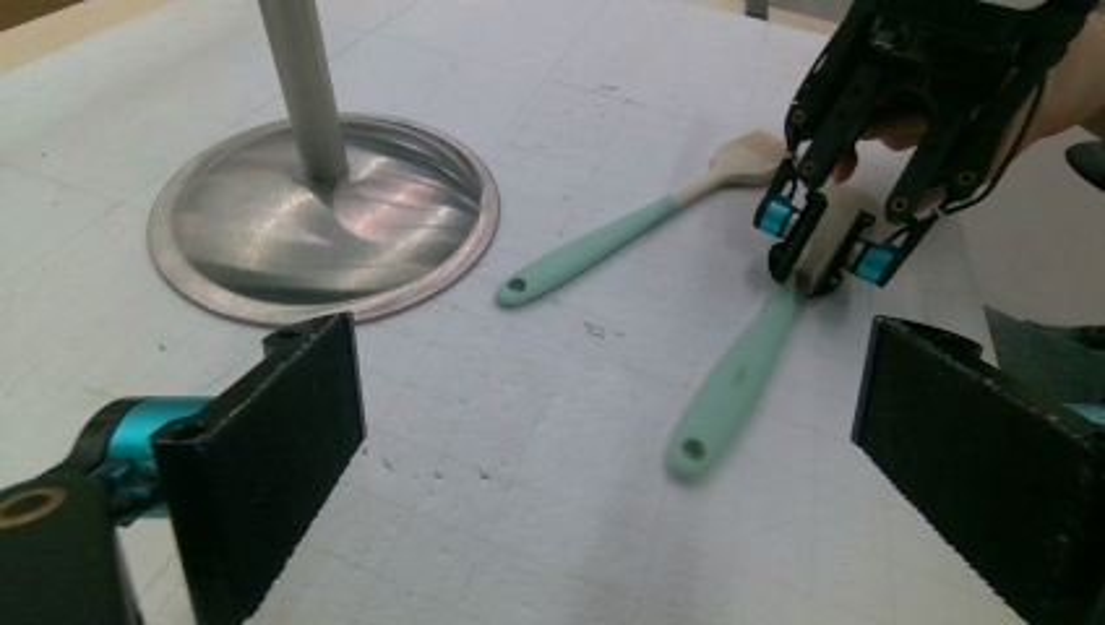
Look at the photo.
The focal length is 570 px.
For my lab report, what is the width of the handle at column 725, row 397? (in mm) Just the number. 19
